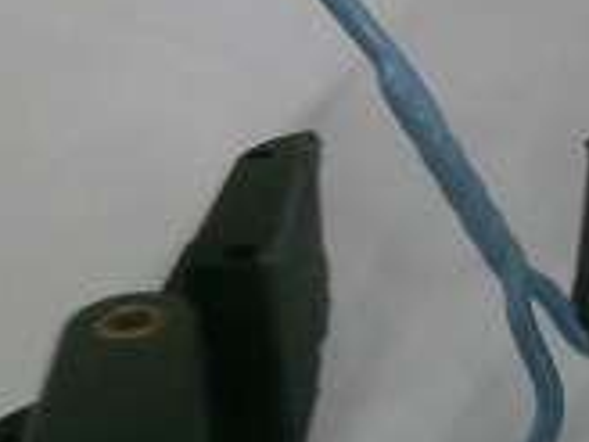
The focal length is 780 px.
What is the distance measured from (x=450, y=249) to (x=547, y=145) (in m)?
0.040

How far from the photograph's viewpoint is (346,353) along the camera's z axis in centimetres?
15.2

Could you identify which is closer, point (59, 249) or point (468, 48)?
point (59, 249)

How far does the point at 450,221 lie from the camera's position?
16.8 cm

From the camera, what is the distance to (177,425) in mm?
66

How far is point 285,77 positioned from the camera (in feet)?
0.583

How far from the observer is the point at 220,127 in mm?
170

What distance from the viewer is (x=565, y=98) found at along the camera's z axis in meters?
0.189

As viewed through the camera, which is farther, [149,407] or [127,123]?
[127,123]

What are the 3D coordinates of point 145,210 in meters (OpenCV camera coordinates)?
(-0.028, -0.002, 0.159)

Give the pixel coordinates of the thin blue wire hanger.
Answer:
(465,195)

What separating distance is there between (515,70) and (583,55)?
0.021m

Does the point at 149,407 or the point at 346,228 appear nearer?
the point at 149,407

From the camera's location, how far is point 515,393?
153 millimetres

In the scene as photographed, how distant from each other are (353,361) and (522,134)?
0.233ft

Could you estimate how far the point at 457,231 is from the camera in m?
0.167

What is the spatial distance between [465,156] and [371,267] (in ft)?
0.120

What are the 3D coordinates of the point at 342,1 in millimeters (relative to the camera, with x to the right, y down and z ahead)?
(12, -50, 184)
